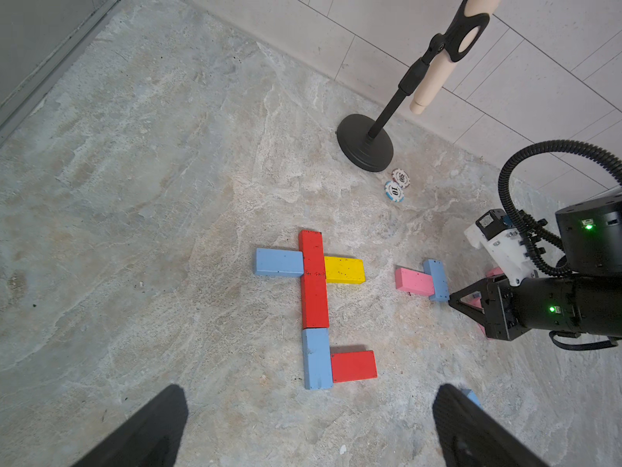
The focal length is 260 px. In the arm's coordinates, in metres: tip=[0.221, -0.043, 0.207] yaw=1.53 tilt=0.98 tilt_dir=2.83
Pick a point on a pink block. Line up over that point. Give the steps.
Pink block: pixel (416, 283)
Going straight down, the gripper lands at: (235, 385)
Error right in the picture ~ 0.246 m
Error up in the picture ~ 0.126 m
Picture right, in the arm's axes = (cos(yaw), sin(yaw)) = (cos(1.53), sin(1.53)) = (0.041, 0.999)
Picture up, in the arm's axes = (-sin(yaw), cos(yaw)) = (-0.999, 0.041)
Move = error right * picture right + error up * picture up = 0.246 * (0.041, 0.999) + 0.126 * (-0.999, 0.041) = (-0.116, 0.251) m
Goal = tip + move = (0.221, -0.043) + (-0.116, 0.251) = (0.105, 0.208) m
Length of the move = sqrt((-0.116)**2 + 0.251**2) = 0.277 m
Already lined up (within 0.02 m)? 0.277 >= 0.02, so no
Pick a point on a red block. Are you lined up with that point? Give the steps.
Red block: pixel (354, 365)
Going straight down, the gripper lands at: (235, 385)
Error right in the picture ~ 0.133 m
Error up in the picture ~ 0.018 m
Picture right, in the arm's axes = (cos(yaw), sin(yaw)) = (cos(1.53), sin(1.53)) = (0.041, 0.999)
Picture up, in the arm's axes = (-sin(yaw), cos(yaw)) = (-0.999, 0.041)
Move = error right * picture right + error up * picture up = 0.133 * (0.041, 0.999) + 0.018 * (-0.999, 0.041) = (-0.013, 0.134) m
Goal = tip + move = (0.221, -0.043) + (-0.013, 0.134) = (0.208, 0.091) m
Length of the move = sqrt((-0.013)**2 + 0.134**2) = 0.135 m
Lined up (within 0.02 m)? 0.135 >= 0.02, so no
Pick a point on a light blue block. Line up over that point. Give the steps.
Light blue block: pixel (315, 336)
Going straight down, the gripper lands at: (235, 385)
Error right in the picture ~ 0.083 m
Error up in the picture ~ 0.046 m
Picture right, in the arm's axes = (cos(yaw), sin(yaw)) = (cos(1.53), sin(1.53)) = (0.041, 0.999)
Picture up, in the arm's axes = (-sin(yaw), cos(yaw)) = (-0.999, 0.041)
Move = error right * picture right + error up * picture up = 0.083 * (0.041, 0.999) + 0.046 * (-0.999, 0.041) = (-0.043, 0.085) m
Goal = tip + move = (0.221, -0.043) + (-0.043, 0.085) = (0.178, 0.042) m
Length of the move = sqrt((-0.043)**2 + 0.085**2) = 0.095 m
Already lined up (within 0.02 m)? 0.095 >= 0.02, so no
